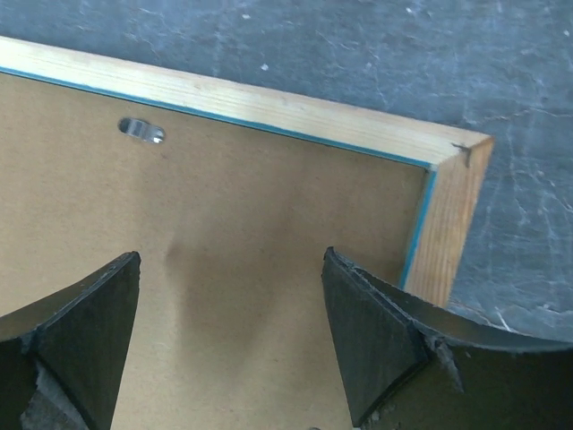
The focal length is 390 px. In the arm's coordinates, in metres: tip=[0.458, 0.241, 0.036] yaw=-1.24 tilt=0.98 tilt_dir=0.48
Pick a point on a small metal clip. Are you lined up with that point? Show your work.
Small metal clip: pixel (134, 127)
Spot straight below the gripper: (241, 258)
Gap right in the image ≈ -0.050 m
Gap up in the image ≈ 0.061 m
Image right, in the arm's axes = (cos(yaw), sin(yaw)) = (cos(-1.24), sin(-1.24)) = (0.325, -0.946)
Image up, in the arm's axes = (-sin(yaw), cos(yaw)) = (0.946, 0.325)
Move = gap right · image right + gap up · image up = -0.050 · (0.325, -0.946) + 0.061 · (0.946, 0.325) = (0.041, 0.067) m
Target = tip + move = (0.458, 0.241) + (0.041, 0.067) = (0.499, 0.308) m
Distance to move = √(0.041² + 0.067²) = 0.079 m
Lined up (within 0.02 m)? 0.079 ≥ 0.02, so no
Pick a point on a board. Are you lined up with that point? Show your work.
Board: pixel (11, 192)
Spot straight below the gripper: (241, 258)
Gap right in the image ≈ -0.123 m
Gap up in the image ≈ 0.034 m
Image right, in the arm's axes = (cos(yaw), sin(yaw)) = (cos(-1.24), sin(-1.24)) = (0.325, -0.946)
Image up, in the arm's axes = (-sin(yaw), cos(yaw)) = (0.946, 0.325)
Move = gap right · image right + gap up · image up = -0.123 · (0.325, -0.946) + 0.034 · (0.946, 0.325) = (-0.008, 0.127) m
Target = tip + move = (0.458, 0.241) + (-0.008, 0.127) = (0.450, 0.368) m
Distance to move = √((-0.008)² + 0.127²) = 0.127 m
Lined up (within 0.02 m)? 0.127 ≥ 0.02, so no
